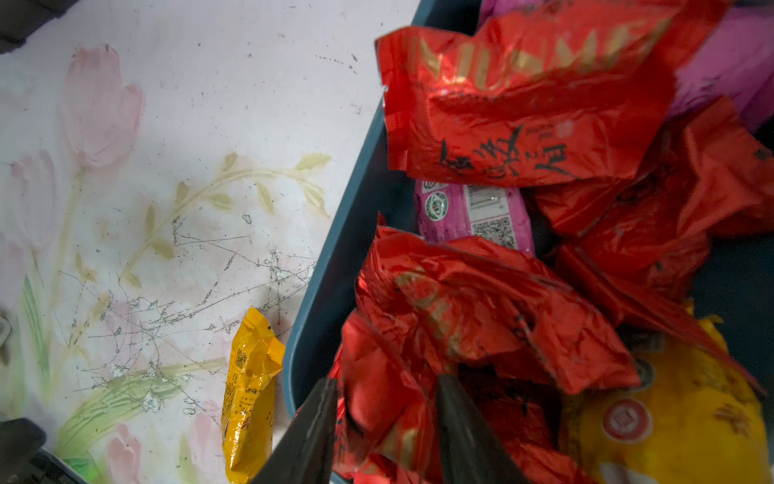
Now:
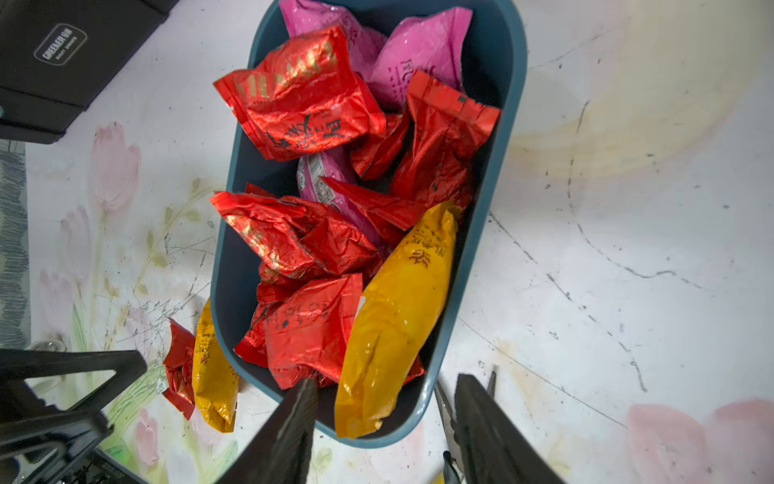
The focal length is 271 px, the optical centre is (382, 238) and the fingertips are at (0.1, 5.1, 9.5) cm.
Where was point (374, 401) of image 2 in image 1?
out of view
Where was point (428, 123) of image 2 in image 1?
[705, 181]
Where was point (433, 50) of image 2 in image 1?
[754, 66]
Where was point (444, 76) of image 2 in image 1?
[743, 112]
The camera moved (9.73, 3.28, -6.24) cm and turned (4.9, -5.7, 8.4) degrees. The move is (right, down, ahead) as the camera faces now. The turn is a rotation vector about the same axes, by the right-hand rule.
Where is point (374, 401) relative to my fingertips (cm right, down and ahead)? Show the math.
Match in image 1: out of view, so can't triangulate
Depth by eye ≈ 10.7 cm
Right of the camera ≈ -0.3 cm
Down from the camera ≈ 6.0 cm
From the fingertips = (right, down, depth) − fingertips = (-0.3, 6.0, 10.7) − (0.1, 5.1, 9.5) = (-0.4, 0.9, 1.2) cm
Between the fingers? maybe
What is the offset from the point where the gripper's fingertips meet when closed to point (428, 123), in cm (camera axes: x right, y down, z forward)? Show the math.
Match in image 1: (705, 181)
Lens distortion: small
Without the rotation = (705, 181) rotated by (-4.9, 5.7, -8.4) degrees = (758, 145)
Disparity in x = 758 − 428 = 330 px
Pixels from centre = 758 − 382 = 376 px
Depth = (focal length × move right − pixels from centre × move ahead) / disparity = (271 × 9.73 − 376 × (-6.24)) / 330 = (2636.83 − (-2346.24)) / 330 = 4983.07 / 330 = 15.1 cm
Right of the camera ≈ 2.5 cm
Down from the camera ≈ -5.9 cm
From the fingertips = (right, down, depth) − fingertips = (2.5, -5.9, 15.1) − (0.1, 5.1, 9.5) = (2.4, -11.0, 5.6) cm
Between the fingers? no
